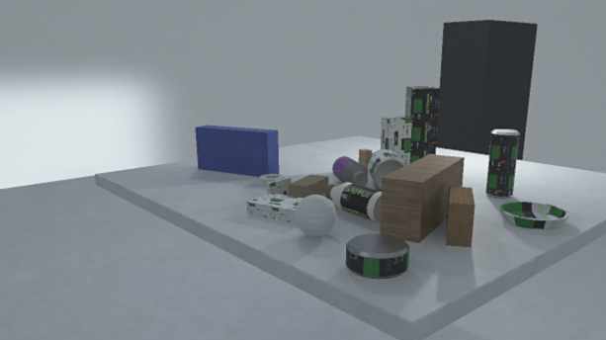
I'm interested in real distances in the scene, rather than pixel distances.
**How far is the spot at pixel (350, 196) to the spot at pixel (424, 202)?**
16.5 cm

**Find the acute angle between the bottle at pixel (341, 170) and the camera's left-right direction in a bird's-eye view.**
77 deg

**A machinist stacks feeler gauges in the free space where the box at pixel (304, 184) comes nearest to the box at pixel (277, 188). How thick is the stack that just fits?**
1.7 cm

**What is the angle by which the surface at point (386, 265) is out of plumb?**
0 deg

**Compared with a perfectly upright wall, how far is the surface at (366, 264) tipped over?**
0 deg

